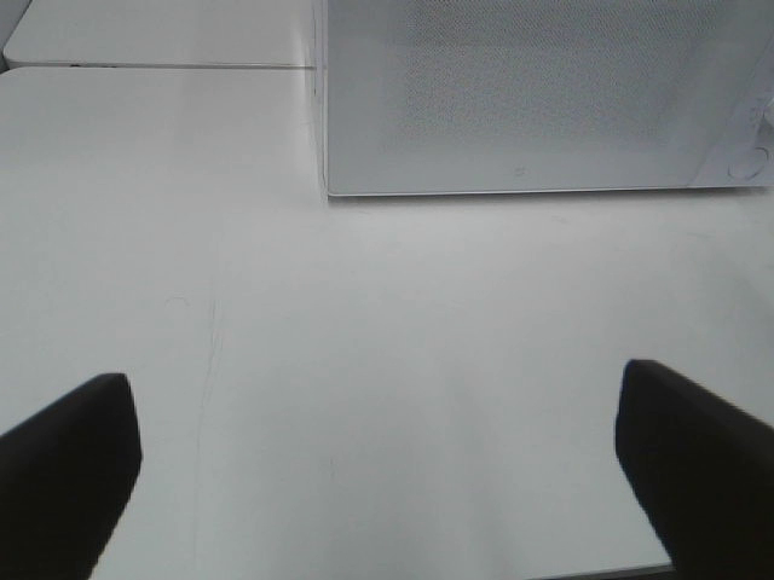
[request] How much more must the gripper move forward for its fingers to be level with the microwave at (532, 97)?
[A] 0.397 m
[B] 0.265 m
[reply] A
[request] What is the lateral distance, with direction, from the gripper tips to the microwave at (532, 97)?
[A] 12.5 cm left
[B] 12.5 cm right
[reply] B
